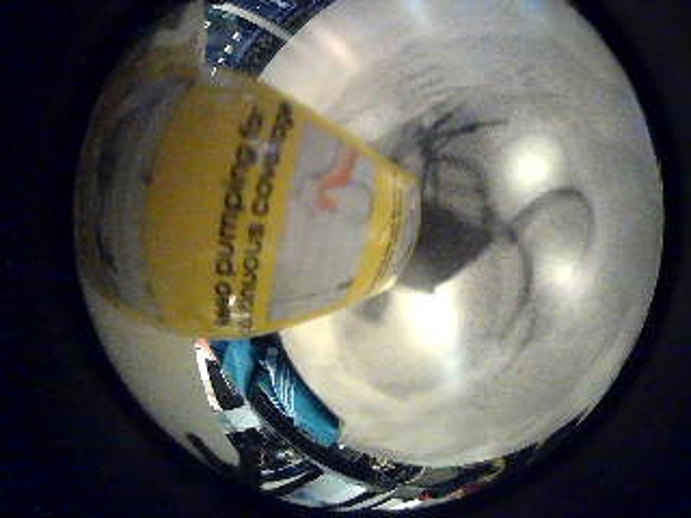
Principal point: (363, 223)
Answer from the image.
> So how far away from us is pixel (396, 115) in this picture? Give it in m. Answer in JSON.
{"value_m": 0.101}
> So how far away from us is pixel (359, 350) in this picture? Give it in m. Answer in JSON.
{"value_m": 0.102}
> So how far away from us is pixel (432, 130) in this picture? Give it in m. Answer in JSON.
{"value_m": 0.088}
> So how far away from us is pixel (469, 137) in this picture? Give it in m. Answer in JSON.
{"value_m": 0.077}
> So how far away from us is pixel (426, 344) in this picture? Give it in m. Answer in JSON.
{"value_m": 0.079}
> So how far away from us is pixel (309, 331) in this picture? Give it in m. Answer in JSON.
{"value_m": 0.131}
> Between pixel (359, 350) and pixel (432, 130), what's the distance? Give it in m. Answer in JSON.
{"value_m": 0.162}
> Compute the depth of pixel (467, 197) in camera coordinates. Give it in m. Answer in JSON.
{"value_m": 0.077}
